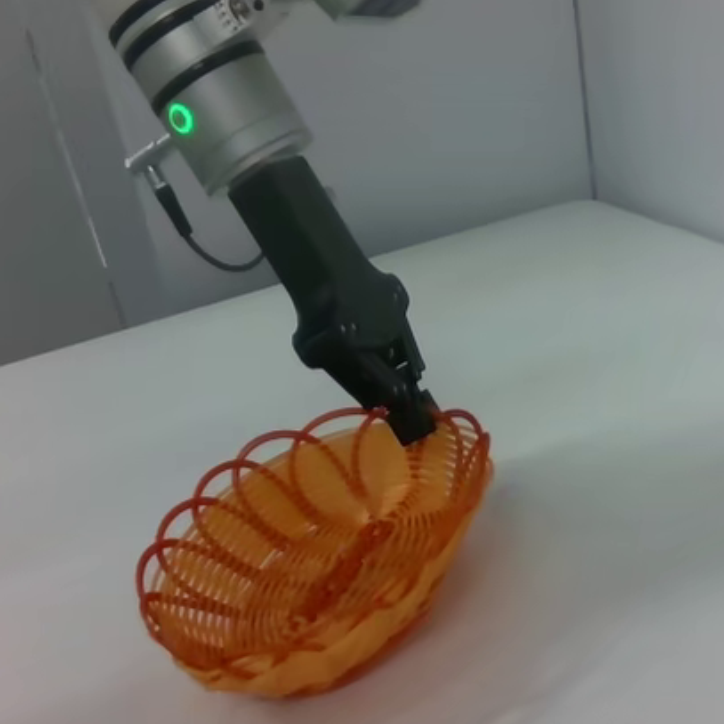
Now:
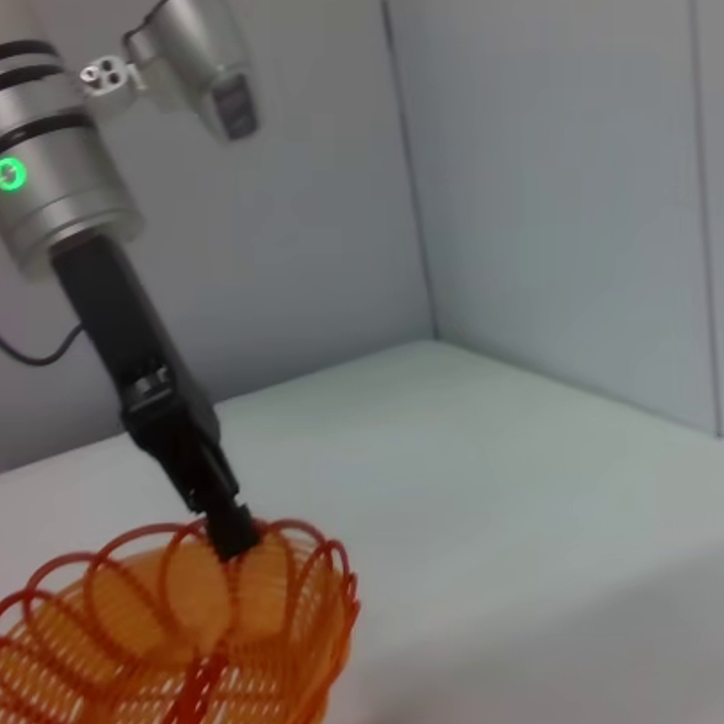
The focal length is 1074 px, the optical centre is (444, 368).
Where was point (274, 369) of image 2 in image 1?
[429, 226]
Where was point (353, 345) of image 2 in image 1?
[508, 204]
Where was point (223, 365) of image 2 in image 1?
[378, 220]
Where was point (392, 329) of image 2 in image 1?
[549, 189]
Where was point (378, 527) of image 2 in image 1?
[535, 385]
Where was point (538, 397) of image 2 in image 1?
[704, 261]
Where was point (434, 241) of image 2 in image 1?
[599, 94]
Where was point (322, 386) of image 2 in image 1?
[477, 245]
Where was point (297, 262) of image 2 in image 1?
[456, 115]
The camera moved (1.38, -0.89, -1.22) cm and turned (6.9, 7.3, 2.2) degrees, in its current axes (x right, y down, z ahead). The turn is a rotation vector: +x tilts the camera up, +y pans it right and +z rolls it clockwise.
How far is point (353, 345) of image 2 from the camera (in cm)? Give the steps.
In image 1: (508, 204)
Lens distortion: small
Corrected for the turn = (508, 204) rotated by (-6.9, -7.3, -2.2) degrees = (367, 335)
Parallax in x = 367 - 353 = 14 px
Pixels from centre = 367 - 444 = -77 px
Depth = (focal length · move right - pixels from centre · move ahead) / parallax = (1074 · 1.38 - (-77) · (-1.22)) / 14 = (1482.12 - 93.94) / 14 = 1388.18 / 14 = 99.2 cm
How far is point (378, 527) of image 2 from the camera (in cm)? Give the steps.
In image 1: (535, 385)
Lens distortion: small
Corrected for the turn = (535, 385) rotated by (-6.9, -7.3, -2.2) degrees = (401, 514)
Parallax in x = 401 - 378 = 23 px
Pixels from centre = 401 - 444 = -43 px
Depth = (focal length · move right - pixels from centre · move ahead) / parallax = (1074 · 1.38 - (-43) · (-1.22)) / 23 = (1482.12 - 52.46) / 23 = 1429.66 / 23 = 62.2 cm
